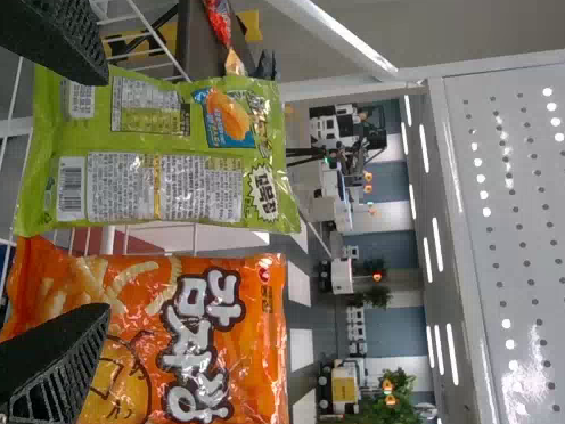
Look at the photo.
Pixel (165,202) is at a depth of 37.4 cm.
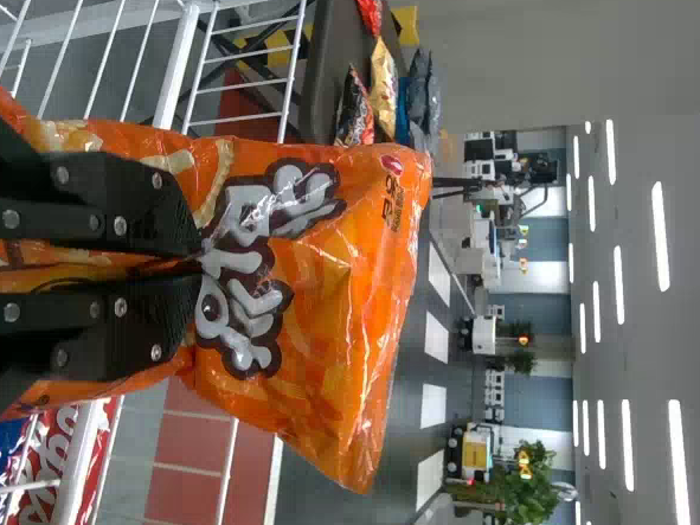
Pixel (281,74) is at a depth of 201.6 cm.
